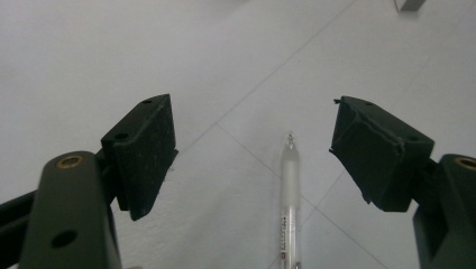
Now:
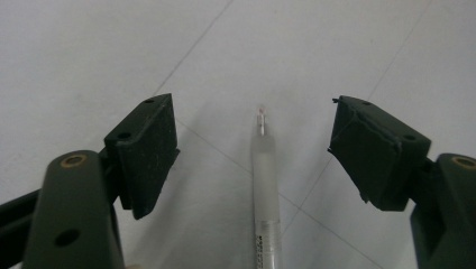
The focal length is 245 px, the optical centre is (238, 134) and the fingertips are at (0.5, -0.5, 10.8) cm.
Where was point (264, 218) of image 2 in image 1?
[288, 206]
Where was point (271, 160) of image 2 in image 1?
[295, 166]
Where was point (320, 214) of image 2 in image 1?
[333, 214]
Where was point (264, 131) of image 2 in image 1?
[292, 147]
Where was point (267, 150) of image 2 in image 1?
[293, 159]
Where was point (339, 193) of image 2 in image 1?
[352, 197]
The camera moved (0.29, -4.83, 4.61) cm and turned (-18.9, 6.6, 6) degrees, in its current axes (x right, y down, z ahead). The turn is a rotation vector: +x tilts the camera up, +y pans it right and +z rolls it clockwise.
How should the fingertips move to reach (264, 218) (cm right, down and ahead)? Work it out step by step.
Same point in image 1: (288, 206)
Lens distortion: small
Corrected for the turn = (288, 206) rotated by (18.9, -6.6, -6) degrees = (260, 119)
Shift in y = 119 − 218 = -99 px
Pixels from centre = 119 − 134 = -15 px
Depth = (focal length × move down − pixels from centre × move ahead) ÷ shift = (245 × (-4.83) − (-15) × 4.61) ÷ (-99) = (-1183.35 − (-69.15)) ÷ (-99) = -1114.2 ÷ (-99) = 11.3 cm
Right of the camera = (x − centre x) × depth ÷ focal length = (264 − 238) × 11.3 ÷ 245 = 1.2 cm
Down from the camera = (y − centre y) × depth ÷ focal length = (218 − 134) × 11.3 ÷ 245 = 3.9 cm
Offset = (right, down, depth) − fingertips = (1.2, 3.9, 11.3) − (0.5, -0.5, 10.8) = (0.7, 4.4, 0.5) cm
Would closing now pinch that exact spot? no
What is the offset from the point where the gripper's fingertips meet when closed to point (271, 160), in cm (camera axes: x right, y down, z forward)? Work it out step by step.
Same point in image 1: (295, 166)
Lens distortion: small
Corrected for the turn = (295, 166) rotated by (18.9, -6.6, -6) degrees = (265, 80)
Shift in y = 80 − 160 = -80 px
Pixels from centre = 80 − 134 = -54 px
Depth = (focal length × move down − pixels from centre × move ahead) ÷ shift = (245 × (-4.83) − (-54) × 4.61) ÷ (-80) = (-1183.35 − (-248.94)) ÷ (-80) = -934.41 ÷ (-80) = 11.7 cm
Right of the camera = (x − centre x) × depth ÷ focal length = (271 − 238) × 11.7 ÷ 245 = 1.6 cm
Down from the camera = (y − centre y) × depth ÷ focal length = (160 − 134) × 11.7 ÷ 245 = 1.2 cm
Offset = (right, down, depth) − fingertips = (1.6, 1.2, 11.7) − (0.5, -0.5, 10.8) = (1.1, 1.7, 0.9) cm
Would closing now pinch that exact spot? no
